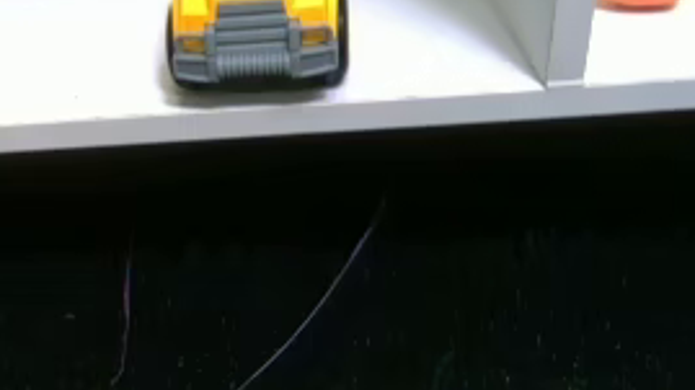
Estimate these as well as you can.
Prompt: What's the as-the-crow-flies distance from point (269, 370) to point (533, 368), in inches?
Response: I get 3.7 inches.

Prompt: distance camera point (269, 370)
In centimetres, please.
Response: Point (269, 370) sits about 32.0 centimetres away.

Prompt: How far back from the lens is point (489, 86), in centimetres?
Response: About 30.2 centimetres from the camera.

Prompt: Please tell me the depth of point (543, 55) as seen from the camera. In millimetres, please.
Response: 307 millimetres.

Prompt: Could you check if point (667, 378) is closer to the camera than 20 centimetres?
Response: No

